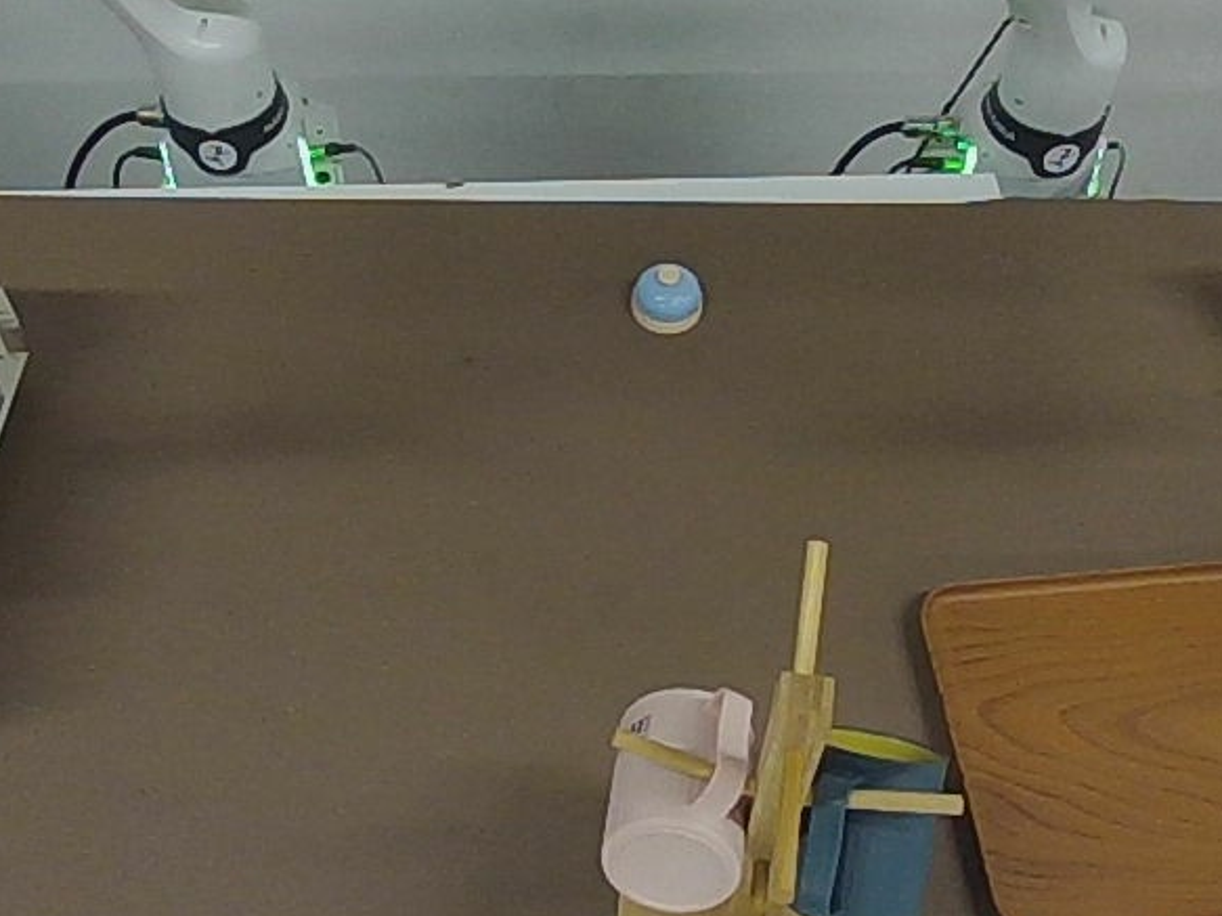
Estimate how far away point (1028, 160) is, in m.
1.308
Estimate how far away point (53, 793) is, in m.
0.898
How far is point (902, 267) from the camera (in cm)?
120.6
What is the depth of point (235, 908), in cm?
85.6
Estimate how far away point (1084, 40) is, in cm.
119.6
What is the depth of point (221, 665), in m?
0.956
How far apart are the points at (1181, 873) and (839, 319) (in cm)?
53.3
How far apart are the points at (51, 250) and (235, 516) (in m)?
0.365
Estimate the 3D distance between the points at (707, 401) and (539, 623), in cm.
25.5
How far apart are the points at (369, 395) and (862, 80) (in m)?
1.105
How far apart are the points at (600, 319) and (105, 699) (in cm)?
51.6
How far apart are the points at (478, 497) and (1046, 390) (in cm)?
49.8
